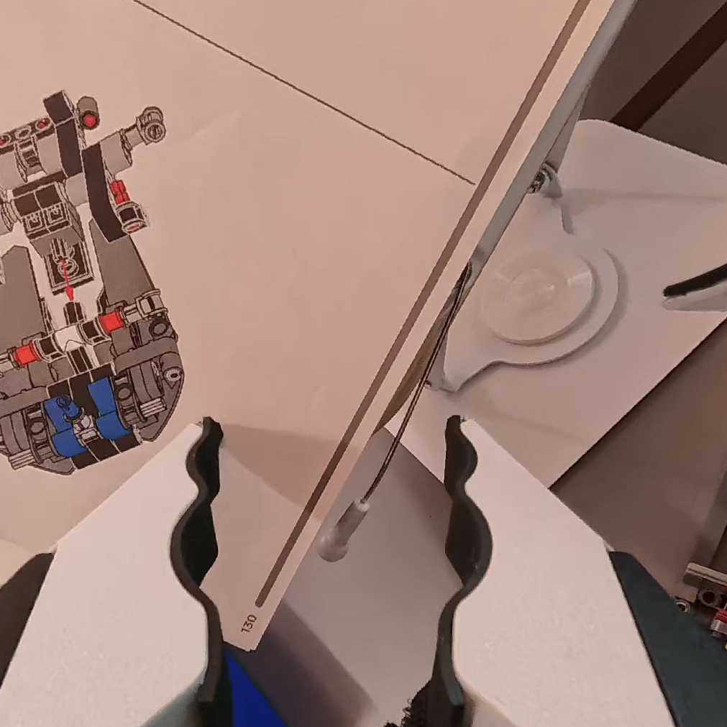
### closer one? the surface at (536, 564) / the surface at (60, 531)
the surface at (536, 564)

### So how far away from us is the surface at (313, 504) in this picture?
14.9 cm

### How far from the surface at (536, 564) is the surface at (60, 531)?
11.8 cm

### Camera-to-surface at (416, 55) range?
14.7 cm

### What's the depth of the surface at (101, 361) in this frame?
14.7 cm

